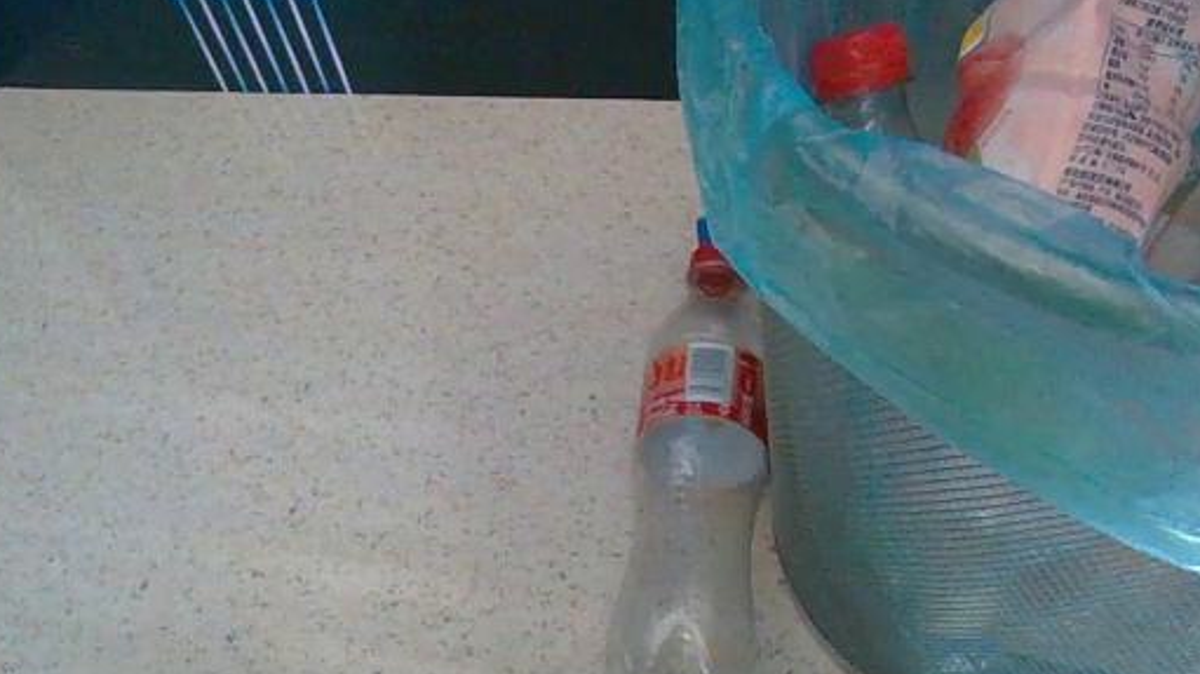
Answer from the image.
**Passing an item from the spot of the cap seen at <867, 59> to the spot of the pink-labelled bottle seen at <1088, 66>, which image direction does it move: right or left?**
right

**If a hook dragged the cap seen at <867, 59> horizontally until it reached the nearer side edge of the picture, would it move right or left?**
right

